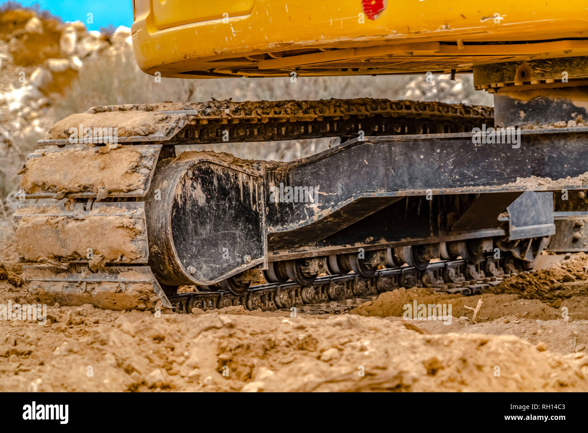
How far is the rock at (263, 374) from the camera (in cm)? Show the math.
Edge pixels: (255, 375), (274, 375)
Real size ≈ 6.8 cm
Size in the image = 274 - 255 = 19 px
Focal length ≈ 720 px
Depth = focal length × real size / size in the image = 720 × 6.8 / 19 = 257.7 cm
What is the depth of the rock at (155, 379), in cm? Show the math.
Edge pixels: (145, 378), (165, 378)
Real size ≈ 7.1 cm
Size in the image = 165 - 145 = 20 px
Depth = focal length × real size / size in the image = 720 × 7.1 / 20 = 255.6 cm
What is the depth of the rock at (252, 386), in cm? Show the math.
Edge pixels: (243, 386), (263, 386)
Real size ≈ 7.0 cm
Size in the image = 263 - 243 = 20 px
Depth = focal length × real size / size in the image = 720 × 7.0 / 20 = 252.0 cm
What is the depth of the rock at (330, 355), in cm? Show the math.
Edge pixels: (320, 358), (338, 351)
Real size ≈ 7.4 cm
Size in the image = √((338 - 320)² + (358 - 351)²) = 19 px
Depth = focal length × real size / size in the image = 720 × 7.4 / 19 = 280.4 cm
